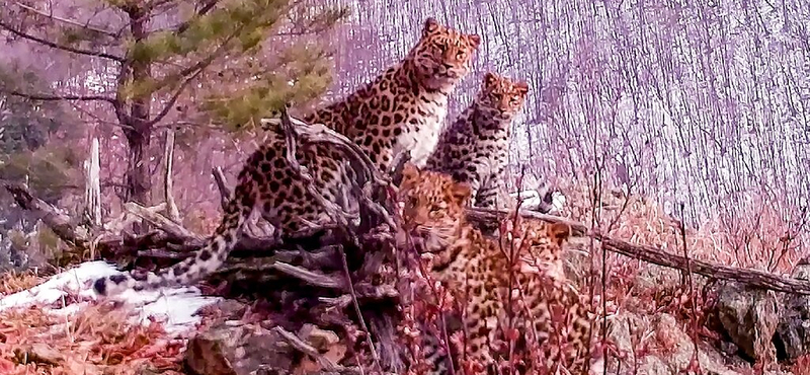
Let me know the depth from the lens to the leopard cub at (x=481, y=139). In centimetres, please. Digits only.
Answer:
462
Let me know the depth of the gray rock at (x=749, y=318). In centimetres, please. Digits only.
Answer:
461
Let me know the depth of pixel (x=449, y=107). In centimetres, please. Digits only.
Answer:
476
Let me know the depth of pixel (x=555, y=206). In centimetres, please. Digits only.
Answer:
463
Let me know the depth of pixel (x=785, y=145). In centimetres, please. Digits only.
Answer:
490
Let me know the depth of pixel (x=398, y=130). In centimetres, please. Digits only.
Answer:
456
